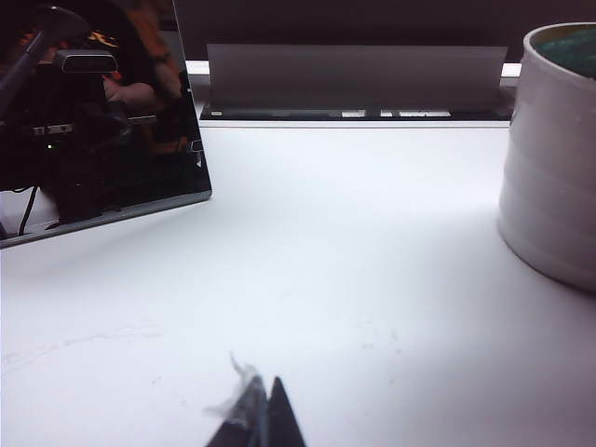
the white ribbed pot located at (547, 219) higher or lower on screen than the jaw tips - higher
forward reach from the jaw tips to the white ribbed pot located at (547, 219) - 17.0 centimetres
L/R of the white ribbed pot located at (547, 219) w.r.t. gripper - right
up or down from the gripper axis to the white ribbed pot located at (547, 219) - down
